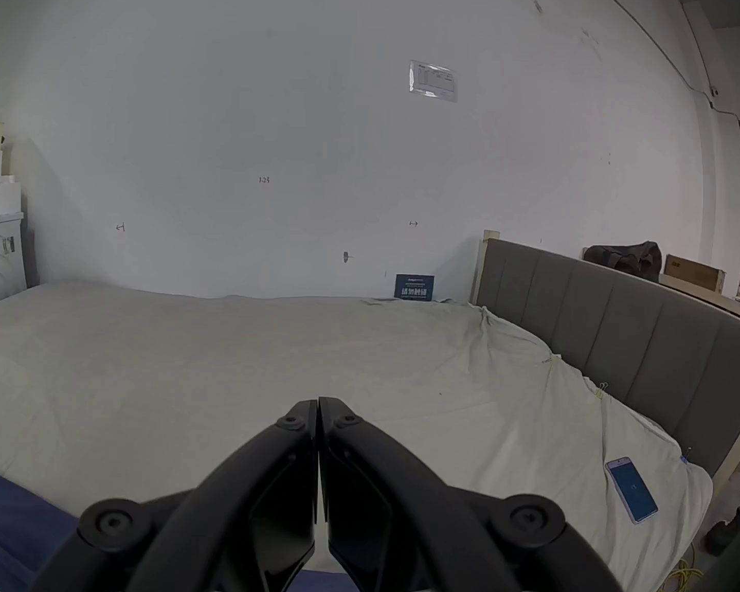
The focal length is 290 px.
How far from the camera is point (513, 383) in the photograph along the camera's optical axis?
0.638 metres

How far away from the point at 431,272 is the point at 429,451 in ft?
2.954

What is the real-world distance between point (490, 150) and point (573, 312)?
32.48 inches

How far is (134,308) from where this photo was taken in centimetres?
76.4

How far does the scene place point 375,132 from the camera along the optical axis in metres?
1.028

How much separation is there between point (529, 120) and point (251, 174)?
52.55 inches

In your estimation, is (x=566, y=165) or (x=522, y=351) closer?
(x=522, y=351)

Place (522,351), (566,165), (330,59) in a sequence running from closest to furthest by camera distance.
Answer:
(522,351)
(330,59)
(566,165)

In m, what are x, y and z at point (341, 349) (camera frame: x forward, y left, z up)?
(0.745, 0.072, -0.138)

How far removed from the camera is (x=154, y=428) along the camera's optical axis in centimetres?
36.1

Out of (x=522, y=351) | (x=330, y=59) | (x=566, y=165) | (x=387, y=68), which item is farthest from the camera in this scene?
(x=566, y=165)

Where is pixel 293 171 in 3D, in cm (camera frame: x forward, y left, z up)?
(100.5, 27.7, 47.1)

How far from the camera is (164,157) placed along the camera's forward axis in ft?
2.817

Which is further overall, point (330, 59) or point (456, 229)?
point (456, 229)

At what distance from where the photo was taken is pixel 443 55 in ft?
3.196

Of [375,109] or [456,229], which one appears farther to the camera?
[456,229]

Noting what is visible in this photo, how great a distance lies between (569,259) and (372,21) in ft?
3.857

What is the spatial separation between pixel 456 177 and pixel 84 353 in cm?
141.8

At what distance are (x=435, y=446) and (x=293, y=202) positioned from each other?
3.064ft

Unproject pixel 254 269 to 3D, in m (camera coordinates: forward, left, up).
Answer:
(1.080, 0.452, 0.100)

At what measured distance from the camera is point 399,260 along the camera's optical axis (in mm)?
1207

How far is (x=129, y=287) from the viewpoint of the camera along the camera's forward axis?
0.967 metres

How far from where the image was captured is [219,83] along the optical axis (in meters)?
0.821
